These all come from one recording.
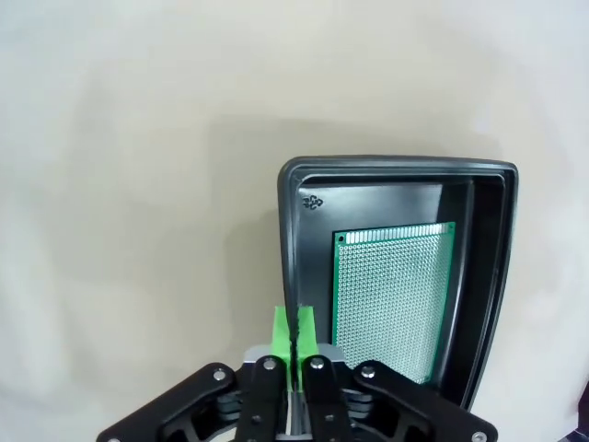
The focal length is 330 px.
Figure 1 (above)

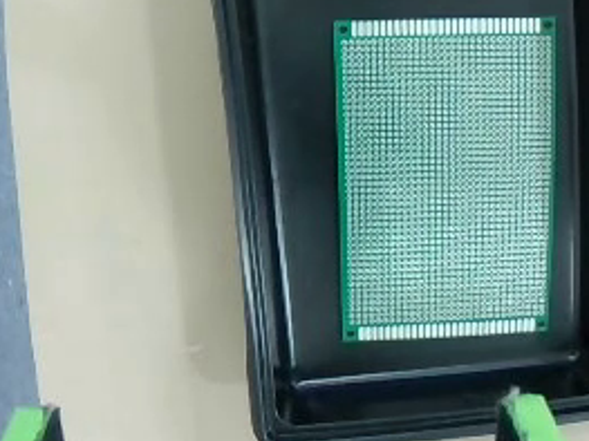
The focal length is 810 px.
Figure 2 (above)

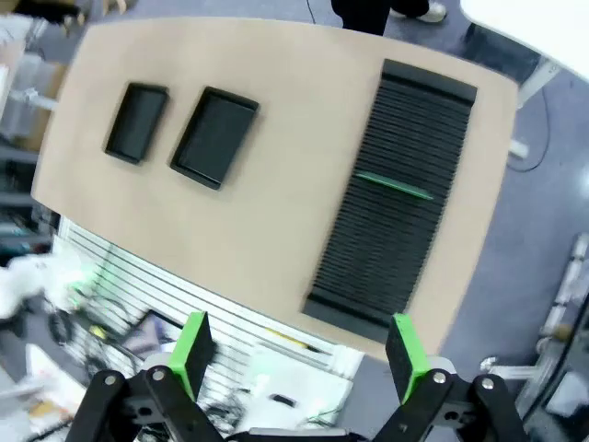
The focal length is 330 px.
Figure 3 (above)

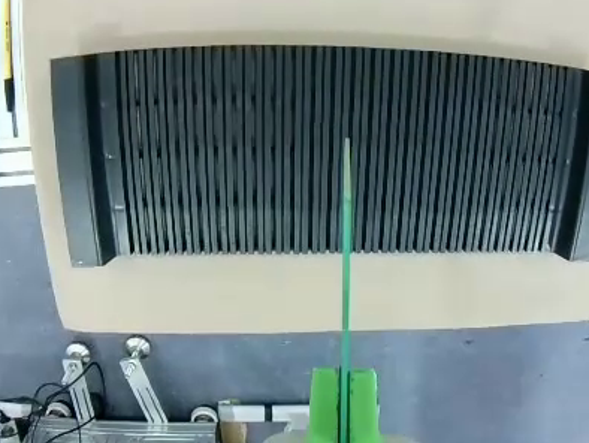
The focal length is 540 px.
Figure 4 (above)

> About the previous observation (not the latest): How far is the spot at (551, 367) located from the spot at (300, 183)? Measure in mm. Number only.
1442
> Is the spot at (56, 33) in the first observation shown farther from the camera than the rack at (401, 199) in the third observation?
no
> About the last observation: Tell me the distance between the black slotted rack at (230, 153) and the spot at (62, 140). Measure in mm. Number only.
141
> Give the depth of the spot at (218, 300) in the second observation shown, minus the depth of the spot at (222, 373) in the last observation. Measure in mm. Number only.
-1304
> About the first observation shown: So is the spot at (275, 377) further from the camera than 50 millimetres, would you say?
yes
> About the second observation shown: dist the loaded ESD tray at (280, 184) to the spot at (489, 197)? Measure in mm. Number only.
76
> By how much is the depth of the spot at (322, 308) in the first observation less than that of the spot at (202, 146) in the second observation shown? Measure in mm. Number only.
112
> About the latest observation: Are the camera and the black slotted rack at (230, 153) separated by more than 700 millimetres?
no
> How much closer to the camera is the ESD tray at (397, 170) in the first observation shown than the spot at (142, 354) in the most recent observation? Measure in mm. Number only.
1400
